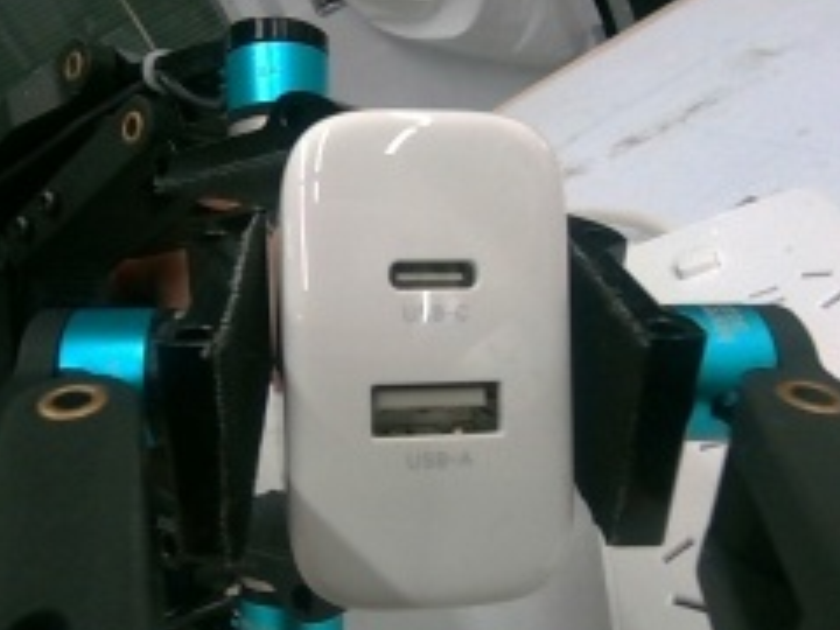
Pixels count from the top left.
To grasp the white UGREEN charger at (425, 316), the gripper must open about 33 millimeters.
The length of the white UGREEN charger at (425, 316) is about 56 millimeters.
